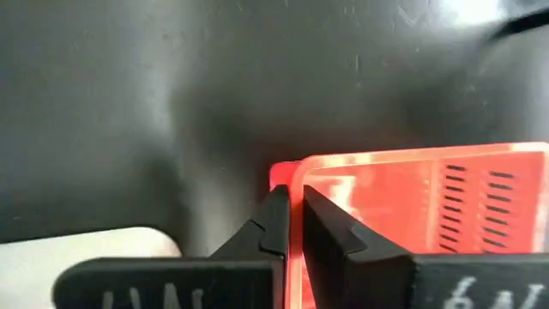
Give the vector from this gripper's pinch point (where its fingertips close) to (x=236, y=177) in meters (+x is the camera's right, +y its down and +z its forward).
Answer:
(-0.033, -0.004, 0.064)

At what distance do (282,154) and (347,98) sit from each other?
2.20 inches

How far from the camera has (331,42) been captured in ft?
0.58

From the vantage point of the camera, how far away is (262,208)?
0.09 meters

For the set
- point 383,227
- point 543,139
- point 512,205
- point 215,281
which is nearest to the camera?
point 215,281

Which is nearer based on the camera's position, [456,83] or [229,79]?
[229,79]

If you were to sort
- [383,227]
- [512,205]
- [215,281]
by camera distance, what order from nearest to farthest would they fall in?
[215,281]
[512,205]
[383,227]

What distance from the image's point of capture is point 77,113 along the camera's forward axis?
0.501ft

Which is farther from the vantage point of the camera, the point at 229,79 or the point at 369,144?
the point at 369,144

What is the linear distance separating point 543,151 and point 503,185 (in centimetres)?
2.5

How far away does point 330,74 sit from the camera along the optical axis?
17.8 cm

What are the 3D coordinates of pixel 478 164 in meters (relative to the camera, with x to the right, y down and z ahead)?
(0.119, 0.006, 0.161)

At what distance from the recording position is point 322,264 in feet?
0.23

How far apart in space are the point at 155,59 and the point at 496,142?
0.797 feet

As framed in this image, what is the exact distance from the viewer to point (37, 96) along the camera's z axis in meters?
0.15

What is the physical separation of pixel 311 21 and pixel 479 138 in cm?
14.9

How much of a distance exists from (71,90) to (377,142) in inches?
7.32

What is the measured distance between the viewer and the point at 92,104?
6.05 inches

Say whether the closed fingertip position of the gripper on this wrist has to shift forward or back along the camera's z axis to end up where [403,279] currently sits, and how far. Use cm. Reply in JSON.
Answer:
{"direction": "back", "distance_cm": 7.4}

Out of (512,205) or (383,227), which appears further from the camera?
(383,227)

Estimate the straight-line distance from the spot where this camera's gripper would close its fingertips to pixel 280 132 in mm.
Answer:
74

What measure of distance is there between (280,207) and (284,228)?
0.51 inches

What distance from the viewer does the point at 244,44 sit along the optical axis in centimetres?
16.6

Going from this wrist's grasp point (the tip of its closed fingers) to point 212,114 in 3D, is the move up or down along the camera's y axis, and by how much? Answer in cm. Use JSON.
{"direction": "up", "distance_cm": 4.2}

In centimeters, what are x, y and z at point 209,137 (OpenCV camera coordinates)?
(-3.8, -1.0, 16.8)

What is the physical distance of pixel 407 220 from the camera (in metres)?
0.19

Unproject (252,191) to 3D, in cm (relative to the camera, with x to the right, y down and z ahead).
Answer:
(-1.3, 2.4, 17.6)
